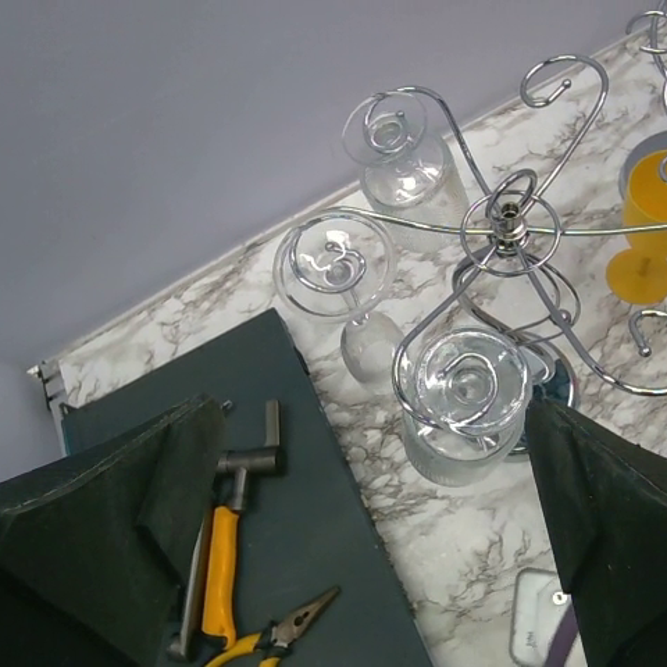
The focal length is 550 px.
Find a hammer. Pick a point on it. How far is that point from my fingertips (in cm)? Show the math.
Where the fingertips would meet: at (373, 409), depth ≈ 14.9 cm
Hammer: at (268, 459), depth ≈ 54.9 cm
Ahead = object depth − fingertip depth = 54.9 − 14.9 = 40.0 cm
Right of the fingertips ≈ -12.3 cm
Down from the fingertips ≈ 10.1 cm
Distance = √(ahead² + right² + down²) = √(40.0² + (-12.3)² + 10.1²) = 43.0 cm
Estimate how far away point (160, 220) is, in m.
0.671
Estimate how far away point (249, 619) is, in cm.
51.7
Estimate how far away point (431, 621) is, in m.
0.530
